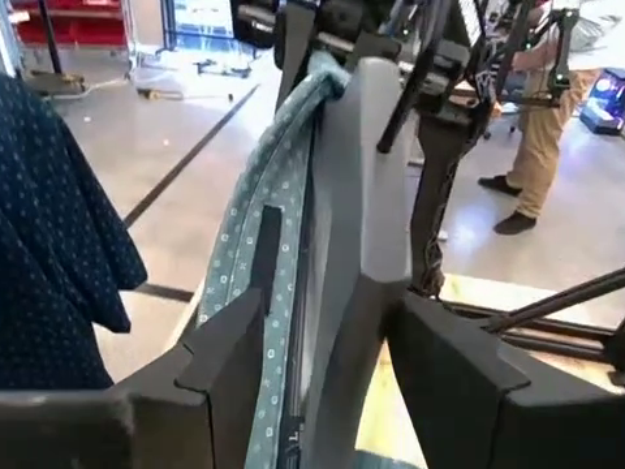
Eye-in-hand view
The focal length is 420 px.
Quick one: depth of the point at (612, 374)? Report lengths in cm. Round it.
The camera sees the point at (612, 374) at a depth of 75 cm.

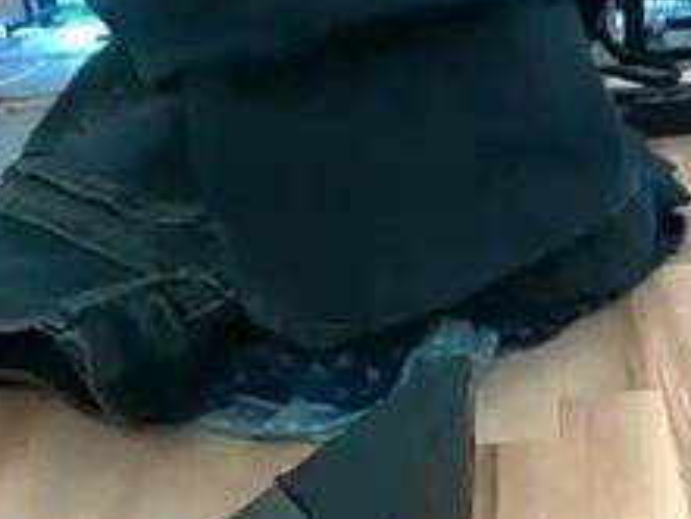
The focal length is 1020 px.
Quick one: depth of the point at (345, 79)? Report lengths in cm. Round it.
The camera sees the point at (345, 79) at a depth of 44 cm.

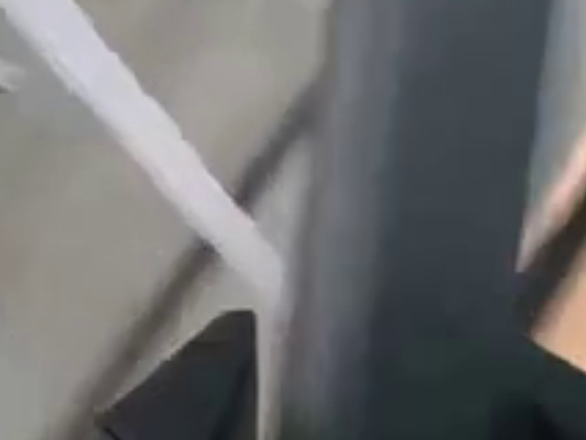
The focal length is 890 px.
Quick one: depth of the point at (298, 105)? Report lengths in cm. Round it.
The camera sees the point at (298, 105) at a depth of 198 cm.

